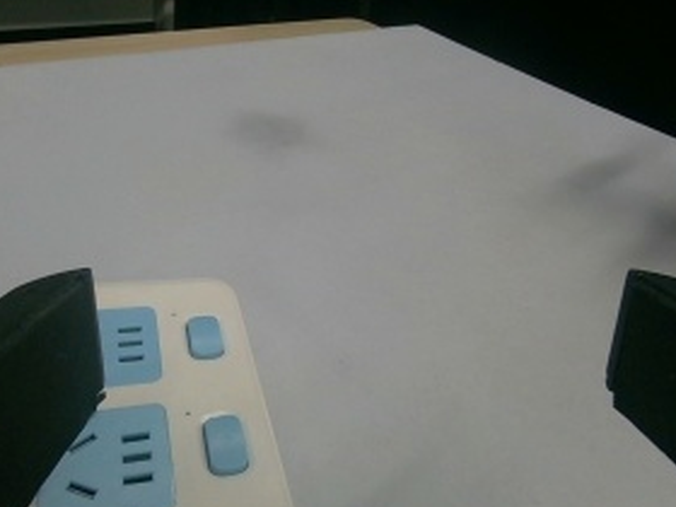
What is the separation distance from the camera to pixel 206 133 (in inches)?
13.93

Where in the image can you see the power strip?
[158, 421]

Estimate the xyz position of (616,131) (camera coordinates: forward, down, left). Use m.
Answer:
(0.528, -0.120, -0.273)

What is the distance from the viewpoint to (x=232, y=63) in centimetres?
45.6

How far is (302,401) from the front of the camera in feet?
0.684

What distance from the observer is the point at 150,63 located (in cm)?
42.0

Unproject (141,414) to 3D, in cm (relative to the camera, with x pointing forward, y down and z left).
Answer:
(15.7, 4.9, 6.0)

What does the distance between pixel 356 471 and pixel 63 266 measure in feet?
0.513

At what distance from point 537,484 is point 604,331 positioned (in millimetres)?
113

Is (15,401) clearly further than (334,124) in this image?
No

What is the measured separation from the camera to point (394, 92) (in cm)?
48.3

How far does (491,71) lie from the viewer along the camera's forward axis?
1.953 ft

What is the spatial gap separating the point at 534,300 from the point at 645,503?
0.110 metres

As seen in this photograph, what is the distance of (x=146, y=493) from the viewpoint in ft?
0.458

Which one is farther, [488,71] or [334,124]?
[488,71]

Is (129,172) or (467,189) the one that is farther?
(467,189)

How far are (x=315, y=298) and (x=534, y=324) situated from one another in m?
0.116

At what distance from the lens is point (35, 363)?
0.066 m
